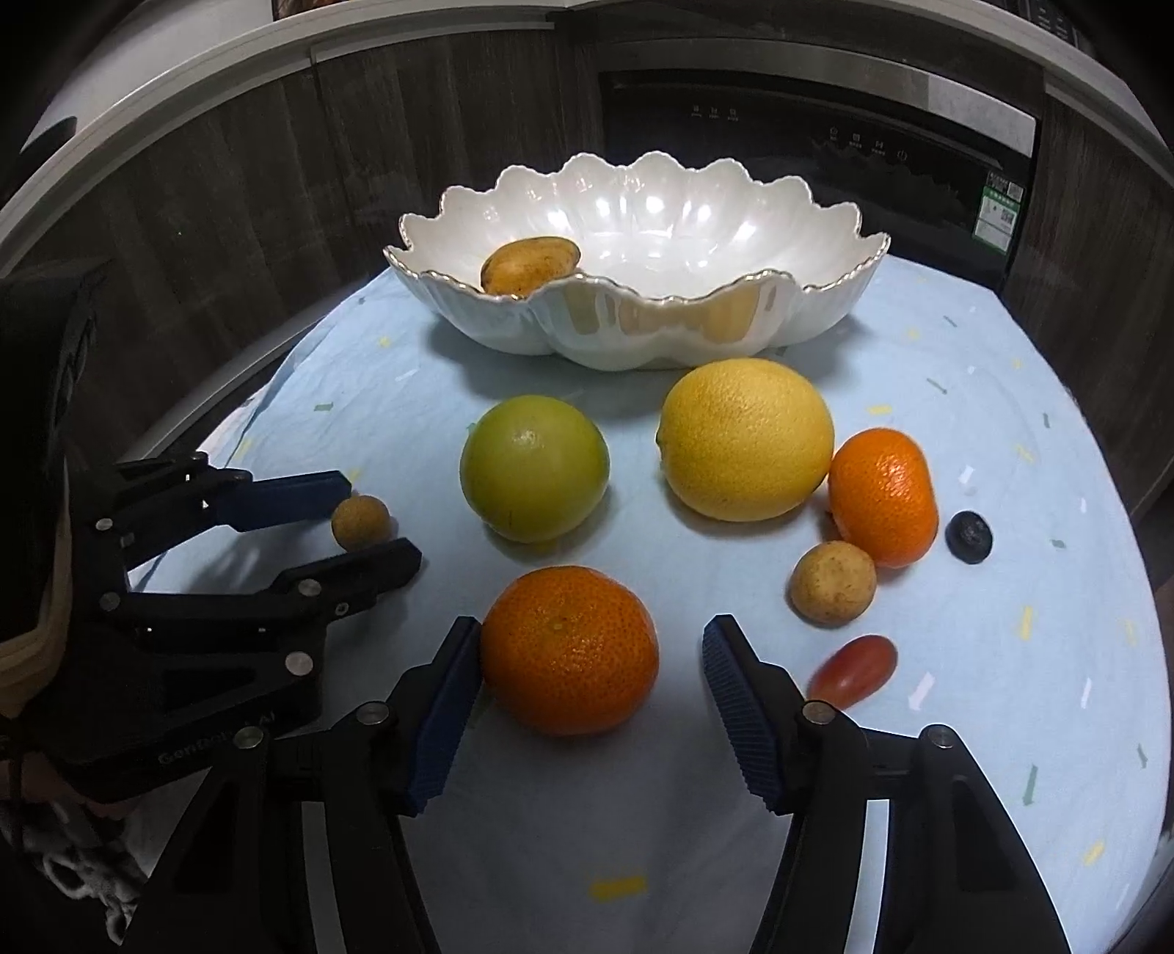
how far is the mandarin from the camera along each axis (x right, y up, z backward)? give three numbers in centimeters. (-0.5, -3.2, -9.5)
Camera-frame coordinates of the red grape (x right, y up, z backward), in centimeters? (7.2, -4.5, -10.3)
Along the camera axes (x right, y up, z backward), how far is the dark blueberry from the camera in each direction? Give signed values in centimeters. (14.3, -1.2, -12.7)
